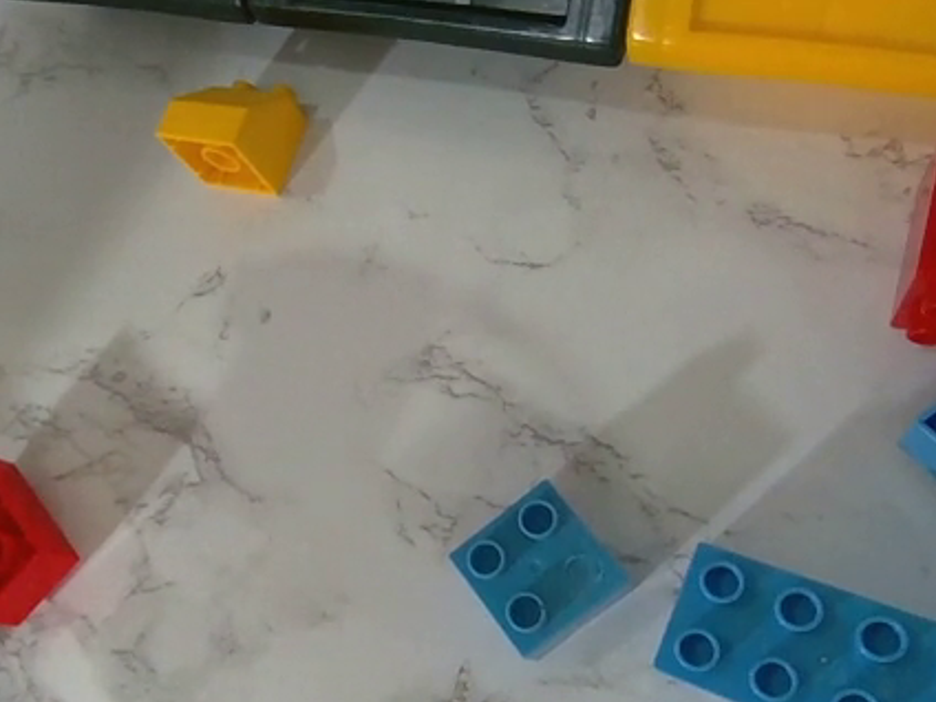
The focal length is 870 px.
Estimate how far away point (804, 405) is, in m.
0.21
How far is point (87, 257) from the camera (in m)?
0.32
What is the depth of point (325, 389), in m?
0.27
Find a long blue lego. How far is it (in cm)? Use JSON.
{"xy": [839, 663], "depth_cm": 18.2}
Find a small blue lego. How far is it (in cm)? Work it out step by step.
Pixel: (537, 564)
Edge pixels: (499, 516), (581, 623)
Size in pixels = sqrt((581 - 499)^2 + (623 - 516)^2) = 135 px
Real size: about 3.2 cm
Distance from the camera = focal length * real size / size in pixels = 870 * 3.2 / 135 = 20.6 cm
